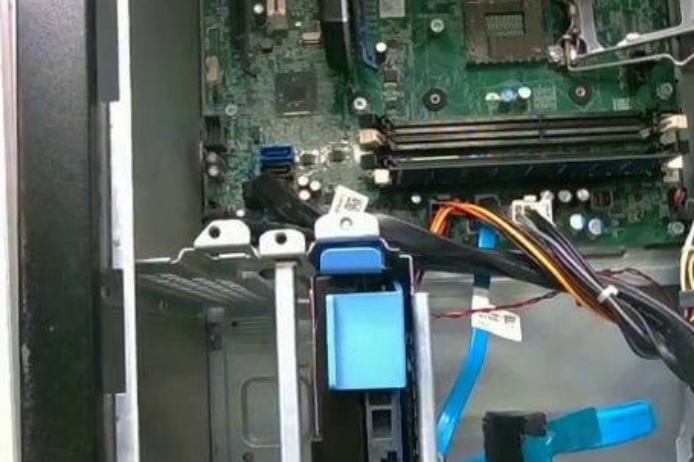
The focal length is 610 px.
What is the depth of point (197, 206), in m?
0.286
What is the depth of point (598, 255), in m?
0.311
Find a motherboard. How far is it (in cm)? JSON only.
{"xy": [391, 78], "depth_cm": 31.0}
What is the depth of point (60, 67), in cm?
15.2
